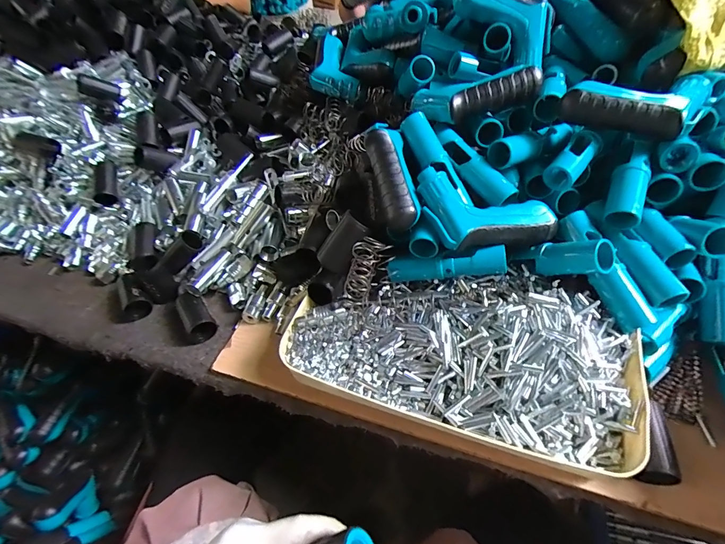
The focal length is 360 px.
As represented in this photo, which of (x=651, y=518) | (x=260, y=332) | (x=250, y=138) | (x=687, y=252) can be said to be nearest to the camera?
(x=651, y=518)

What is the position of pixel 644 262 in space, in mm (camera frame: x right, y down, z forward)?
(260, -9, 334)

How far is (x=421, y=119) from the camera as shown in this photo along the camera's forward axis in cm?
39.8

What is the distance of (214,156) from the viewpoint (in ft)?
2.112

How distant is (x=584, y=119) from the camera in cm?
36.0

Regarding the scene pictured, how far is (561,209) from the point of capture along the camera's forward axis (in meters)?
0.396

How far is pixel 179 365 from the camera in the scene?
43.0cm

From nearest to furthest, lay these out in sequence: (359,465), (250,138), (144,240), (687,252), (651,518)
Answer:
(651,518) → (687,252) → (144,240) → (250,138) → (359,465)

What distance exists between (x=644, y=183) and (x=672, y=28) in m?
0.212

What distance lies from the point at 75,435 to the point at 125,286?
35.0 cm

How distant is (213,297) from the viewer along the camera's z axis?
0.494 m

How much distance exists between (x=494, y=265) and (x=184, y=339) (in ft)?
1.200

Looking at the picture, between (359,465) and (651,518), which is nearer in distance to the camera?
(651,518)

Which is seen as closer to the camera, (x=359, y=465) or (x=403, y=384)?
(x=403, y=384)

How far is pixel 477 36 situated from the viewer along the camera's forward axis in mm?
454

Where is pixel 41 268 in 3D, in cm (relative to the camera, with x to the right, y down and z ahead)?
(-52.1, -0.6, 58.8)

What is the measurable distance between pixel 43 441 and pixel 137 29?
76.7 centimetres

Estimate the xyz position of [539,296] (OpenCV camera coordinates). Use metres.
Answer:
(0.168, 0.023, 0.344)

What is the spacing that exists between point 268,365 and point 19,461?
553 millimetres

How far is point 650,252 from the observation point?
0.334m

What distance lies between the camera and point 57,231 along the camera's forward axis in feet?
1.860

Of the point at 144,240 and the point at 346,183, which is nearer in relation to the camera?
the point at 346,183

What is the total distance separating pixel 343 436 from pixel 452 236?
624 mm
